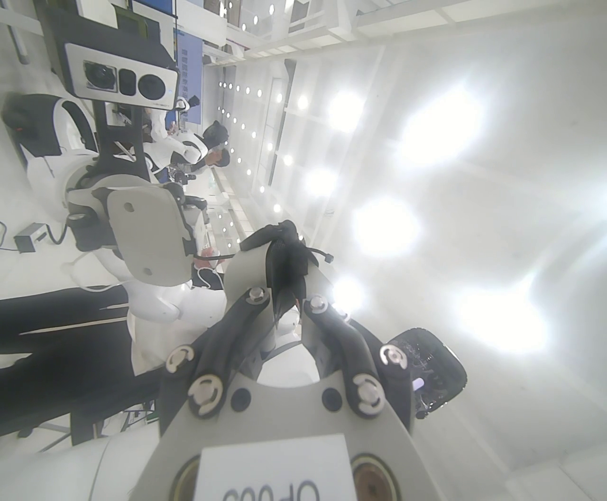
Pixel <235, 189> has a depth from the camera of 7.24 m.
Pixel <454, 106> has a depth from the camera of 3.26 m.
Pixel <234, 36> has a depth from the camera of 5.35 m.
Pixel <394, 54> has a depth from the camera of 3.79 m.
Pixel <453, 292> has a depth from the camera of 3.64 m.
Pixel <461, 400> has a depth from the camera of 3.82 m.
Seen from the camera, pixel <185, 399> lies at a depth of 0.06 m.
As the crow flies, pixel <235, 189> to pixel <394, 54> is 5.31 m.
